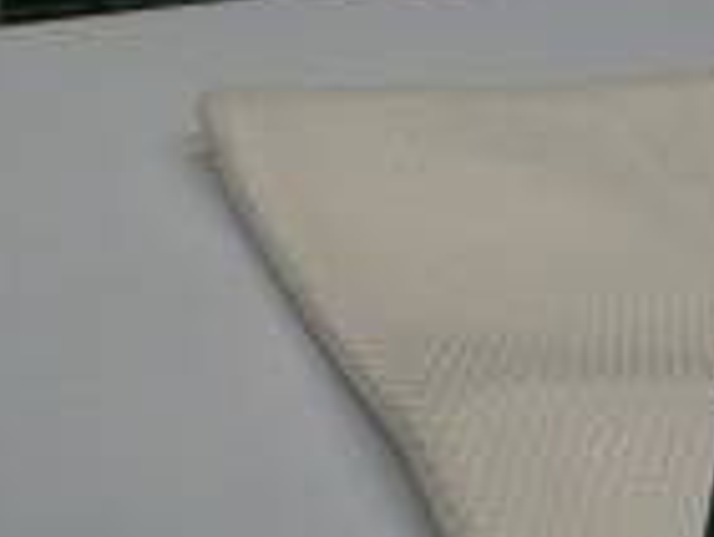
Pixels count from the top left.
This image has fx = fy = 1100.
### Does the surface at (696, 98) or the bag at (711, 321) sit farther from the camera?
The surface at (696, 98).

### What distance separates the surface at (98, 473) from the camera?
24.5 centimetres.

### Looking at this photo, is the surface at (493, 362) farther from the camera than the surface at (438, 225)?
No.

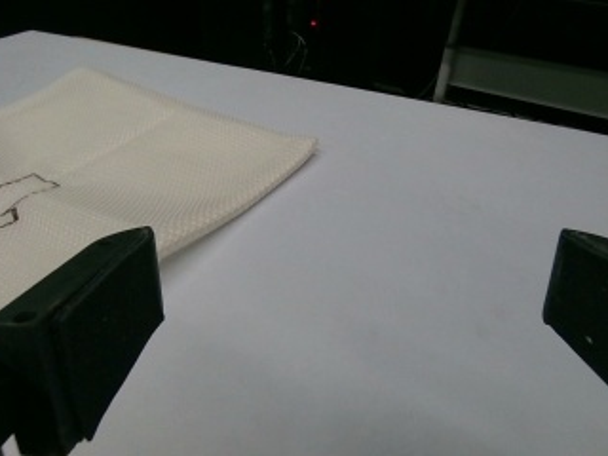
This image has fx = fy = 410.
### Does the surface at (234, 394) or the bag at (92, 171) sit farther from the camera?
The bag at (92, 171).

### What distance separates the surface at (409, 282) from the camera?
23.5 centimetres.

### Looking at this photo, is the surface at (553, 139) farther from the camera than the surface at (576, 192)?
Yes.

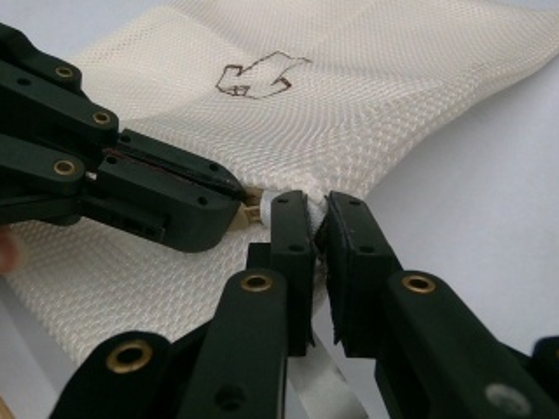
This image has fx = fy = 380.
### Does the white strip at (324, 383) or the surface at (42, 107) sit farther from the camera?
The surface at (42, 107).

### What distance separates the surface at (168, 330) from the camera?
11.2 centimetres.

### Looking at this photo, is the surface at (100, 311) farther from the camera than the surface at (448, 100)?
No.

